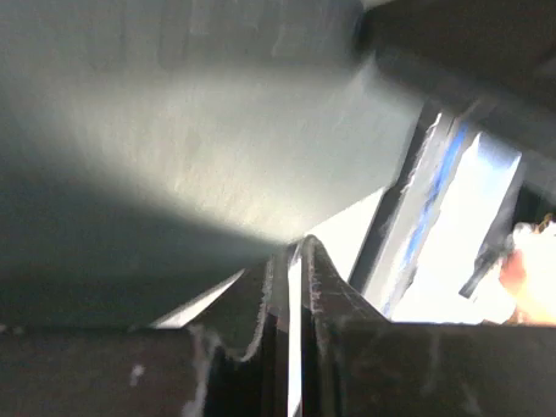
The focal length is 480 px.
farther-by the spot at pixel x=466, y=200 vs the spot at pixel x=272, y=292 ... 358 millimeters
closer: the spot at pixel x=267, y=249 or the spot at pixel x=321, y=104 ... The spot at pixel x=321, y=104
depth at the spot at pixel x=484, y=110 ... 81 millimeters
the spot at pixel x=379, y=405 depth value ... 31 millimeters
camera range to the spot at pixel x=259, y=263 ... 118 millimeters
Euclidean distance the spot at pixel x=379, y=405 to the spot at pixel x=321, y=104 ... 81 millimeters
